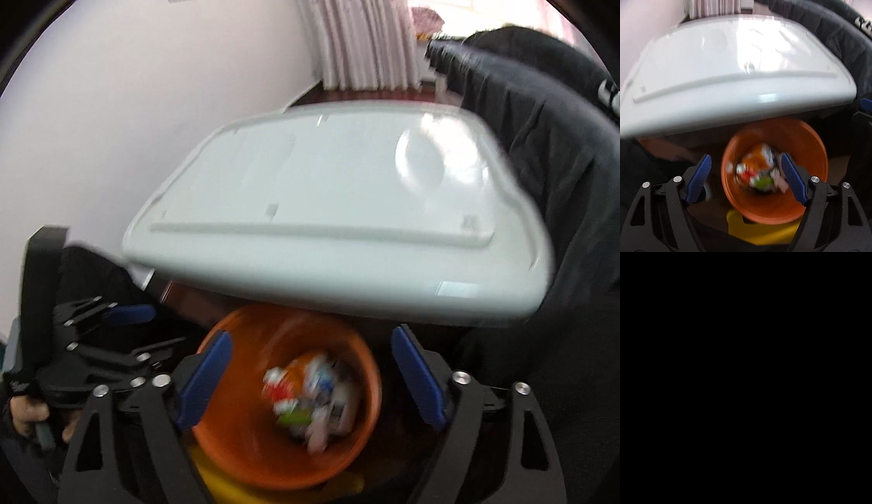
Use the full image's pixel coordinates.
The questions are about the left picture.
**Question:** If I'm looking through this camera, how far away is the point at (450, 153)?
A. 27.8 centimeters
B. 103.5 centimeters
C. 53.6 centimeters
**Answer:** A

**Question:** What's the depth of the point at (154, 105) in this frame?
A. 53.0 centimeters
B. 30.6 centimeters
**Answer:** A

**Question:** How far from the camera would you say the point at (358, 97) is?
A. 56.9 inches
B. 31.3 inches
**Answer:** A

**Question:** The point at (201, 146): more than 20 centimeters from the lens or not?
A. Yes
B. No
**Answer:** A

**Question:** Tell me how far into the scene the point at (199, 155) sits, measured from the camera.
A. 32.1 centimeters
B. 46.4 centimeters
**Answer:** B

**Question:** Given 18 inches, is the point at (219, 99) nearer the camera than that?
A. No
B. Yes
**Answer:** A

